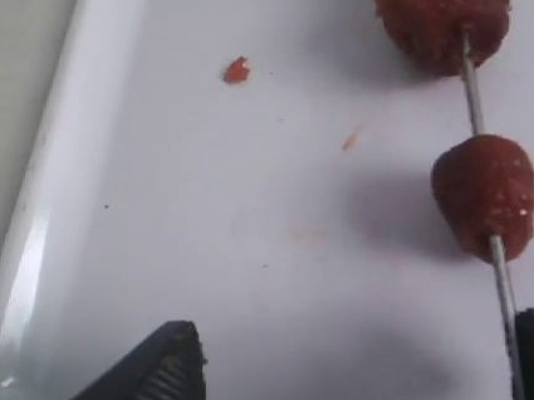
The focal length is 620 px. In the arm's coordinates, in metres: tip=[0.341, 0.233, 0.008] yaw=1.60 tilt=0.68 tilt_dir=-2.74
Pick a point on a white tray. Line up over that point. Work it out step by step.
White tray: pixel (189, 196)
Going straight down, the gripper lands at: (383, 361)
Gap right in the picture ~ -0.057 m
Gap up in the picture ~ 0.044 m
Picture right, in the arm's axes = (cos(yaw), sin(yaw)) = (cos(1.60), sin(1.60)) = (-0.029, 1.000)
Picture up, in the arm's axes = (-sin(yaw), cos(yaw)) = (-1.000, -0.029)
Move = gap right * picture right + gap up * picture up = -0.057 * (-0.029, 1.000) + 0.044 * (-1.000, -0.029) = (-0.042, -0.058) m
Goal = tip + move = (0.341, 0.233) + (-0.042, -0.058) = (0.299, 0.175) m
Length of the move = sqrt((-0.042)**2 + (-0.058)**2) = 0.072 m
Already lined up (within 0.02 m)? 0.072 >= 0.02, so no
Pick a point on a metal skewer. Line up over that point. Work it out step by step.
Metal skewer: pixel (468, 67)
Going straight down, the gripper lands at: (383, 361)
Gap right in the picture ~ 0.023 m
Gap up in the picture ~ 0.066 m
Picture right, in the arm's axes = (cos(yaw), sin(yaw)) = (cos(1.60), sin(1.60)) = (-0.029, 1.000)
Picture up, in the arm's axes = (-sin(yaw), cos(yaw)) = (-1.000, -0.029)
Move = gap right * picture right + gap up * picture up = 0.023 * (-0.029, 1.000) + 0.066 * (-1.000, -0.029) = (-0.067, 0.021) m
Goal = tip + move = (0.341, 0.233) + (-0.067, 0.021) = (0.274, 0.254) m
Length of the move = sqrt((-0.067)**2 + 0.021**2) = 0.070 m
Already lined up (within 0.02 m)? 0.070 >= 0.02, so no
